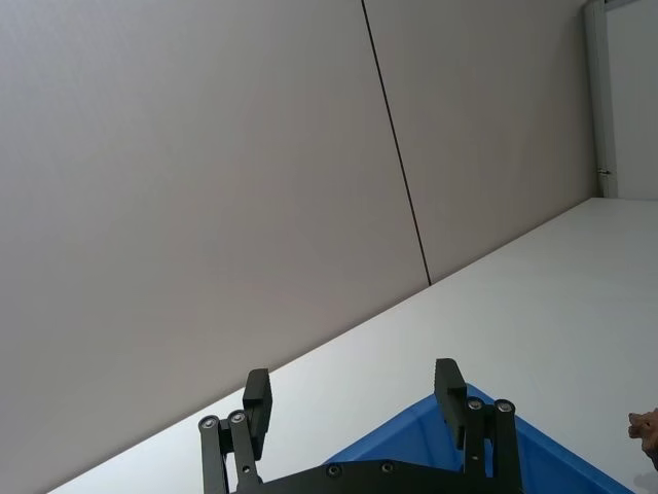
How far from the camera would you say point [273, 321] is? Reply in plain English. 21.7 inches, roughly.
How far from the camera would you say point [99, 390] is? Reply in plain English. 18.2 inches, roughly.
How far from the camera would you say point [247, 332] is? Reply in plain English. 21.1 inches, roughly.
